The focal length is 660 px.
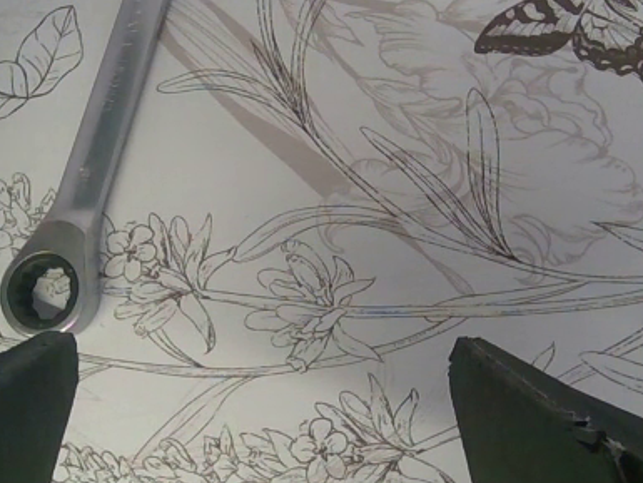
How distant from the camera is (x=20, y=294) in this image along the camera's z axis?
237mm

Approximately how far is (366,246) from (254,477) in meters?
0.089

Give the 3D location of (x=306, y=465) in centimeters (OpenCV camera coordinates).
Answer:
(-0.5, 7.6, 22.0)

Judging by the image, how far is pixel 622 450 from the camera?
87 millimetres

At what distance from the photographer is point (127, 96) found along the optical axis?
10.00 inches

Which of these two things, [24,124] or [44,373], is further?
[24,124]

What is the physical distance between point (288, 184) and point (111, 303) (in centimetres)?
8.0

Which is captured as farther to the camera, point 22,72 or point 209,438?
point 22,72

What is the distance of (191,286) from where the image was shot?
23.9 cm

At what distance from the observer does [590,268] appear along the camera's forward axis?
0.737 ft

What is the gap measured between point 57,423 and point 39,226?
0.139 m

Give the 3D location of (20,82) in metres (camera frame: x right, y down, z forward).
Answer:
(-0.125, -0.066, 0.266)

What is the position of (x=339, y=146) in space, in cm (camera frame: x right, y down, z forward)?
(0.6, -3.5, 24.4)

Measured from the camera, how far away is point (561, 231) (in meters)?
0.228

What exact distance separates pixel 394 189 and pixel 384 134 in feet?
0.070

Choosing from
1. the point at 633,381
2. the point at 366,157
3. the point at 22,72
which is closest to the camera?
the point at 633,381

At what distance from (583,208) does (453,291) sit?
0.171 feet

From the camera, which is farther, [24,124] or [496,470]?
[24,124]

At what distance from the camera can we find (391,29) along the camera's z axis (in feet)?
0.825

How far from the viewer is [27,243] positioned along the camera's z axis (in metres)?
0.237

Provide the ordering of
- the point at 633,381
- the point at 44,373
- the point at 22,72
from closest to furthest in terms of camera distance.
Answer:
1. the point at 44,373
2. the point at 633,381
3. the point at 22,72

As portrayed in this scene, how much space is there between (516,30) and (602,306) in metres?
0.103

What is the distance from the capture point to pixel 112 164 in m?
0.248
